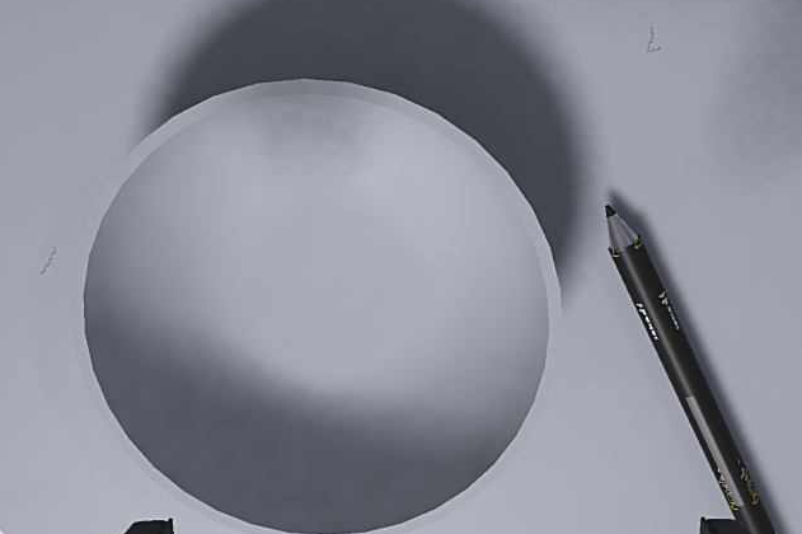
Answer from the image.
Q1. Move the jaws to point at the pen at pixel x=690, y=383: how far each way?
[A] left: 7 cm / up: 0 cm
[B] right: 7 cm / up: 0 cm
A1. B

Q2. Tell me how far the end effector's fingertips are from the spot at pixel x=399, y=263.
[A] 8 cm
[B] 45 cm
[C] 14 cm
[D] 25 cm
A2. A

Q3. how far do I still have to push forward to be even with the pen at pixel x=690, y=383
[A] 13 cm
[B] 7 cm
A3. B

